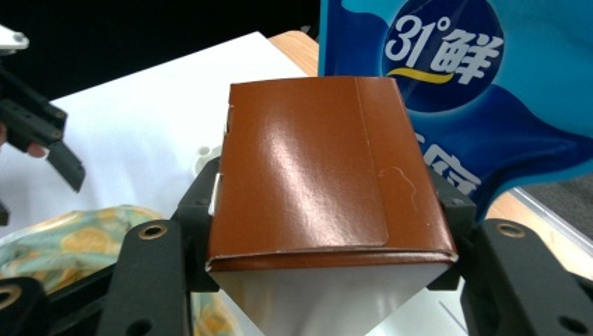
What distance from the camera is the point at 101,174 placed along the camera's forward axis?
0.376 metres

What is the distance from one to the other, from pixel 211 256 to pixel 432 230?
49mm

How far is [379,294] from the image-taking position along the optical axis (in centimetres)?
8.1

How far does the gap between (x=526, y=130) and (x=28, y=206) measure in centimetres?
47.5

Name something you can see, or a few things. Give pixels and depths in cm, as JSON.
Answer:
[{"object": "brown carton", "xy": [322, 174], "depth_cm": 7.7}]

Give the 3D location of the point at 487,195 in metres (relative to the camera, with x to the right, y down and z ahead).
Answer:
(0.104, 0.015, 0.165)

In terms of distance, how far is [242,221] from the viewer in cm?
6.9

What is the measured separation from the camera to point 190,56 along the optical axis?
0.525 metres

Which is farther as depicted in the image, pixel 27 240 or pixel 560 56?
pixel 27 240

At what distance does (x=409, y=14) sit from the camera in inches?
6.31

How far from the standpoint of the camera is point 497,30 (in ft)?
0.438

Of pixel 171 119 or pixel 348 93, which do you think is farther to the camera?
pixel 171 119

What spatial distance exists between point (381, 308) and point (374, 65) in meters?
0.146

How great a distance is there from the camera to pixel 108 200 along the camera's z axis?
0.352m

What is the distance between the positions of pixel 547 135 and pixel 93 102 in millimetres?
536

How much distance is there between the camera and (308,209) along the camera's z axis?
0.071 metres

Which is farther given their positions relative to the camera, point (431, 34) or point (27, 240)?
point (27, 240)

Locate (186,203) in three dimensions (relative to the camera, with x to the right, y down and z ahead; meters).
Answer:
(-0.028, 0.009, 0.077)
